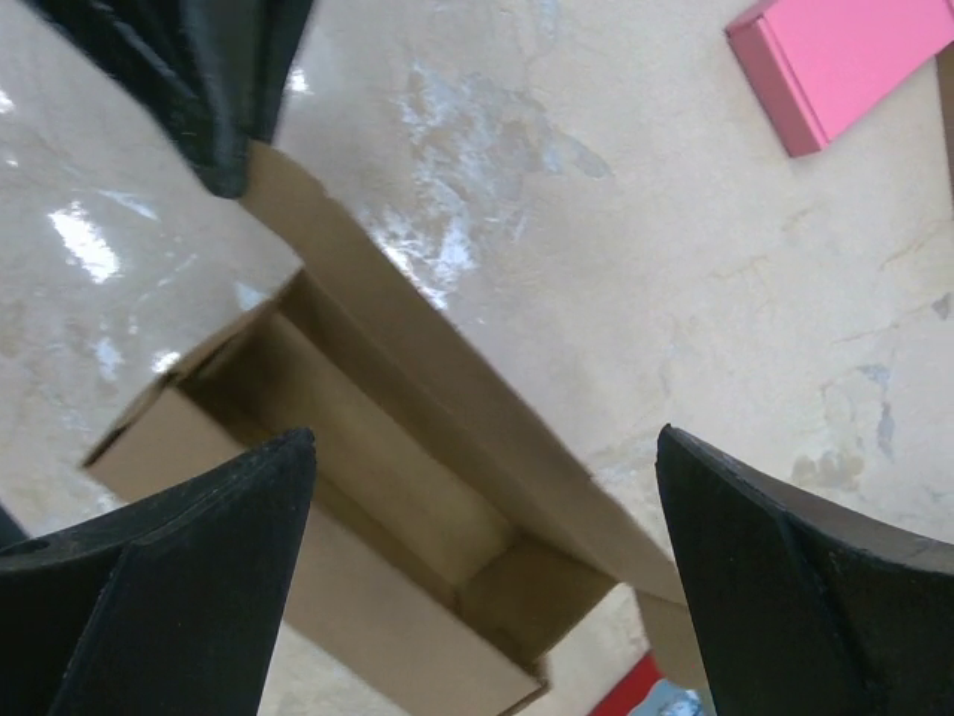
Determine if the end effector, advanced 200 mm along its pointing direction, would still be short of the box near (820, 60). Answer yes or no.
=> Yes
Is the box near (820, 60) left or right of the gripper, and by how much? A rough figure will do.
=> Right by 186 mm
